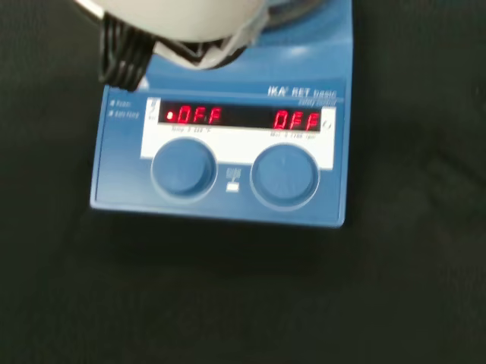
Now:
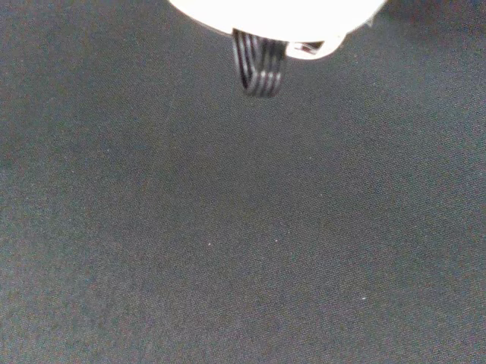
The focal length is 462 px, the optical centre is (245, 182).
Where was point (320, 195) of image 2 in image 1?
out of view
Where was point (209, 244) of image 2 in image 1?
out of view
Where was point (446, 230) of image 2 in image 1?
out of view
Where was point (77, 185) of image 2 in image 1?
out of view
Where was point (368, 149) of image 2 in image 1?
out of view
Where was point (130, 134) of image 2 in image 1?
out of view
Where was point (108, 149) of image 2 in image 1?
out of view
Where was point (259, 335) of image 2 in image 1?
out of view
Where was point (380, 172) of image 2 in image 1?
out of view
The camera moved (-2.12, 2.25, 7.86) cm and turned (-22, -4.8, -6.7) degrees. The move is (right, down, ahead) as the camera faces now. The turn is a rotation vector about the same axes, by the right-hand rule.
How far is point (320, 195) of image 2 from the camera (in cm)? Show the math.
In image 1: out of view, so can't triangulate
Depth by eye ~ 20.9 cm
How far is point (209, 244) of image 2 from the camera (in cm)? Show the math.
In image 1: out of view, so can't triangulate
Depth by eye ~ 21.0 cm
